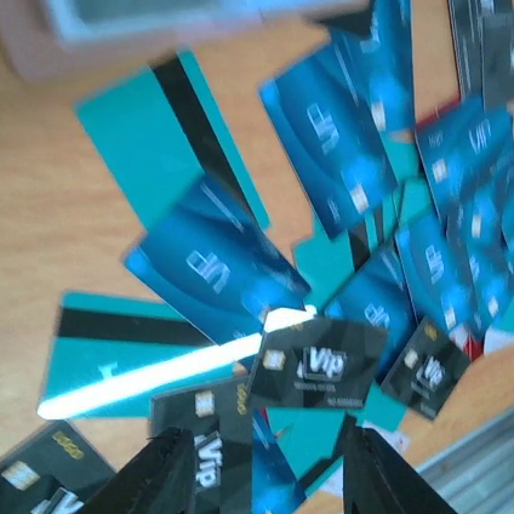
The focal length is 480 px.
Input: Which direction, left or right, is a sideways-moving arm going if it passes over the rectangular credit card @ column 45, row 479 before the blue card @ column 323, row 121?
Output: Right
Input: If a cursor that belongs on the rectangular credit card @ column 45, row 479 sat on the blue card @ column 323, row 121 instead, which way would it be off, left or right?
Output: Right
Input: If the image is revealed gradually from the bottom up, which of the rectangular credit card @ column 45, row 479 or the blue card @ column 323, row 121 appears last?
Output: The blue card
